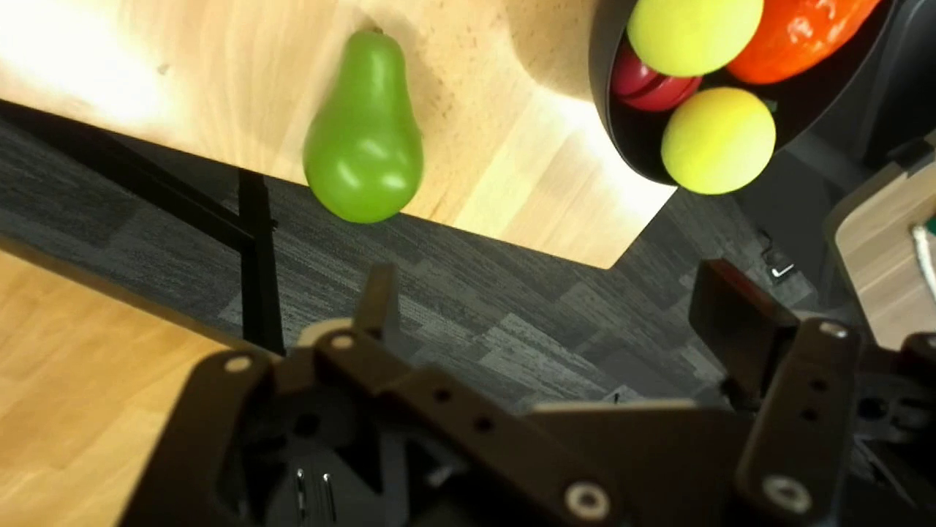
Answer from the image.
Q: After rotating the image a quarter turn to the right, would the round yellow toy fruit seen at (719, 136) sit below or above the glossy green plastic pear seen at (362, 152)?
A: Below.
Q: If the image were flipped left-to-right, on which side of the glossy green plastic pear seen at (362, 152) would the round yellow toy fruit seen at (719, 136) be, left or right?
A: Left.
